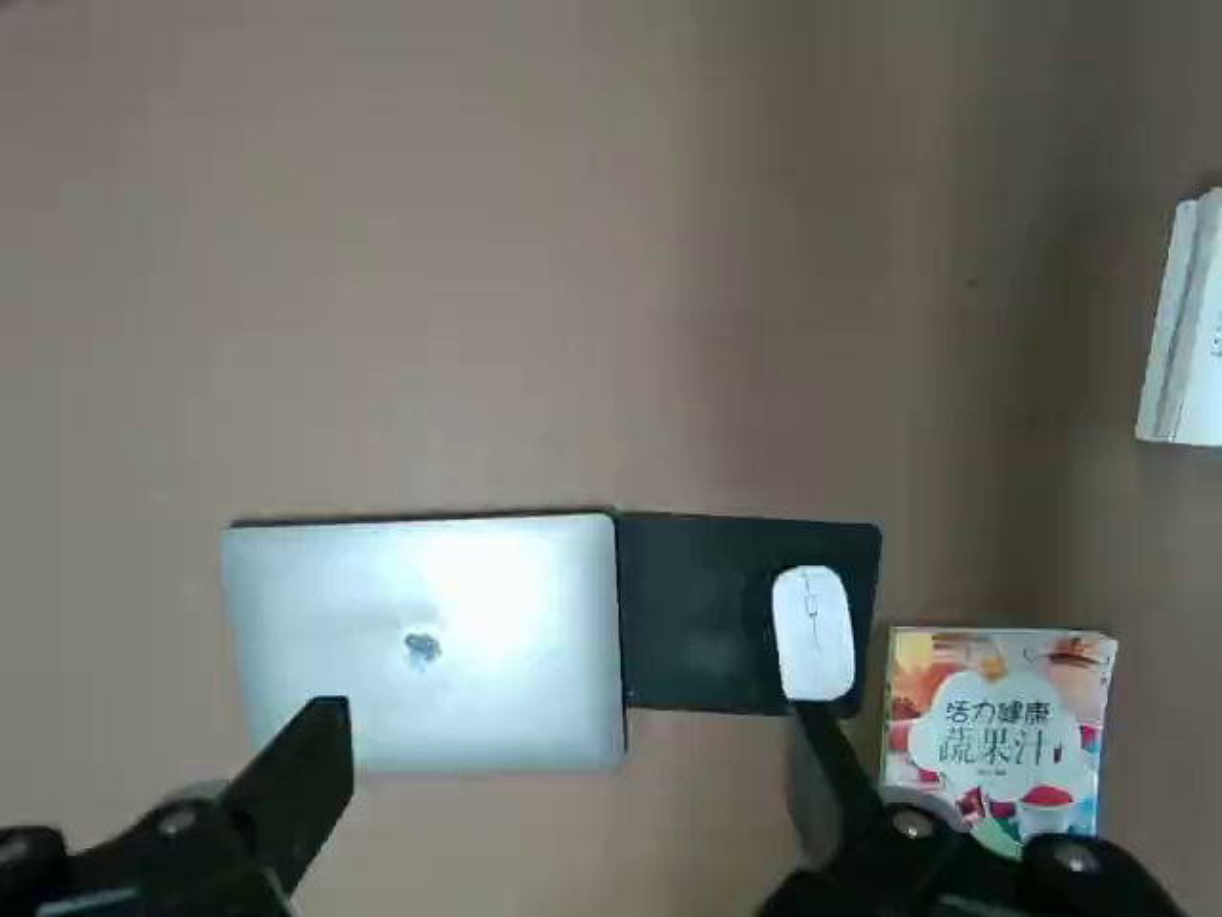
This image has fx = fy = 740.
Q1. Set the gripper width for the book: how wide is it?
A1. ~6.9 in.

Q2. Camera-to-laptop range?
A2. ~22.8 in.

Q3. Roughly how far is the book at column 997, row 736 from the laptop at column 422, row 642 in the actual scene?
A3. ~18.3 in.

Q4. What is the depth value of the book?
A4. ~23.2 in.

